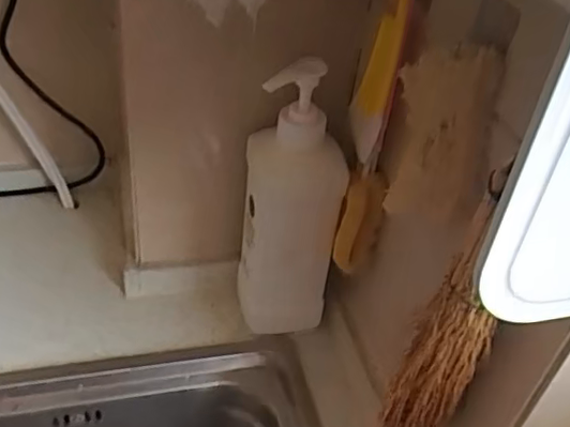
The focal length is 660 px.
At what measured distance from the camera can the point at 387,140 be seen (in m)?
0.523

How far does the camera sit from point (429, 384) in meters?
0.435

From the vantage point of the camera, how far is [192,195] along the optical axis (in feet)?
2.183

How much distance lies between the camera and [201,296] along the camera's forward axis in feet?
2.263

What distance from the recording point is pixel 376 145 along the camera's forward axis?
54.4 centimetres

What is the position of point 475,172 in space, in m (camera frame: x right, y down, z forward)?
(0.118, -0.025, 0.417)

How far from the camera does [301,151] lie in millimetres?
560

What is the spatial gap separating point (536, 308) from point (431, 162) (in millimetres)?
152

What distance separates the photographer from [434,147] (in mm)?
441

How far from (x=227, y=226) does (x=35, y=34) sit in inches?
15.16

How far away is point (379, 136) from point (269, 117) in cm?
10.2

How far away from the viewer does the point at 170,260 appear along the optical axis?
699 millimetres

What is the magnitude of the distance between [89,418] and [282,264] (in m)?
0.236

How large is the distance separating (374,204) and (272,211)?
0.095 metres

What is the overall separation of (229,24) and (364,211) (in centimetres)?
19.3

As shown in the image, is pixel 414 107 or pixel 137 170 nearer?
pixel 414 107

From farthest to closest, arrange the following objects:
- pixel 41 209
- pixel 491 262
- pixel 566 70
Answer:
pixel 41 209, pixel 491 262, pixel 566 70

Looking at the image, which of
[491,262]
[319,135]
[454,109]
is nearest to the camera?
[491,262]

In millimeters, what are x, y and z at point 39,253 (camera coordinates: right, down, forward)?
(-277, 45, 726)

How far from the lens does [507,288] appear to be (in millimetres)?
295

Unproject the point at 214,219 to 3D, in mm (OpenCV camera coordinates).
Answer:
(-74, 7, 685)

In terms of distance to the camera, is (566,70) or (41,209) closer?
(566,70)

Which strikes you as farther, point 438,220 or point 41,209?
point 41,209
